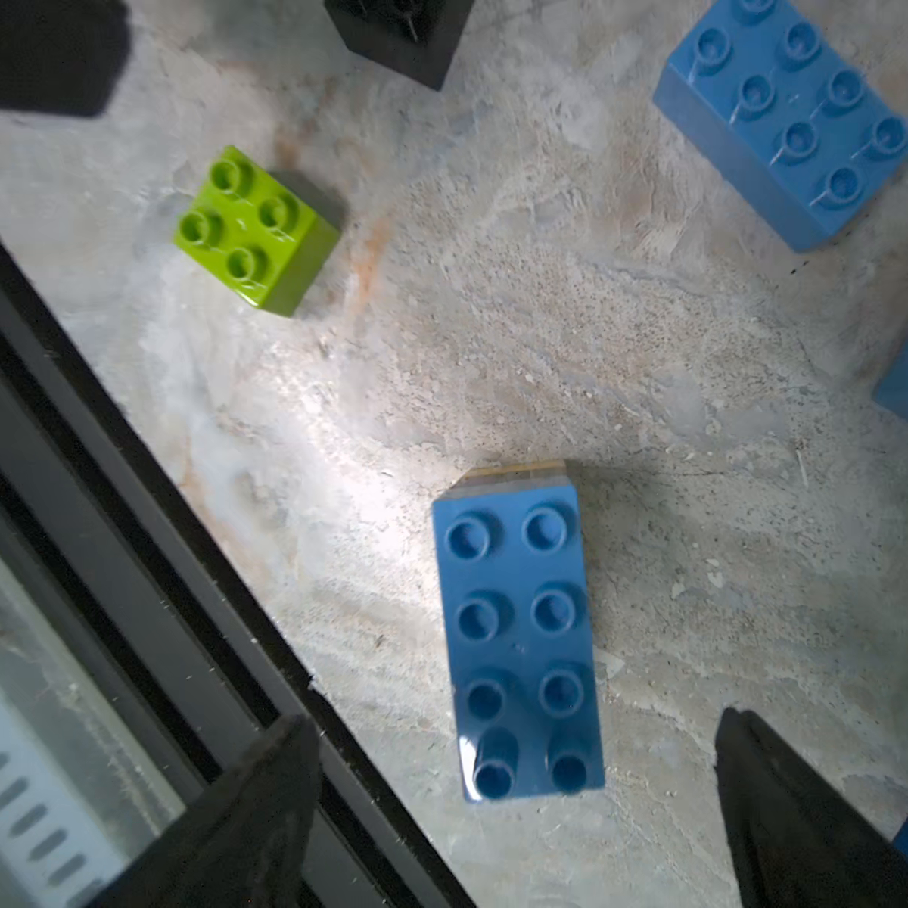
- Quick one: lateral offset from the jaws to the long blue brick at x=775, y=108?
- 0.069 m to the right
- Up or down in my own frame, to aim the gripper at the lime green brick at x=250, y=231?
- Up
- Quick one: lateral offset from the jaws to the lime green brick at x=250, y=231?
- 0.074 m to the left
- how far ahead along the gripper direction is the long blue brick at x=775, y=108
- Approx. 0.095 m
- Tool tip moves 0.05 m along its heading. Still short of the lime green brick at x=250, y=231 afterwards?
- Yes
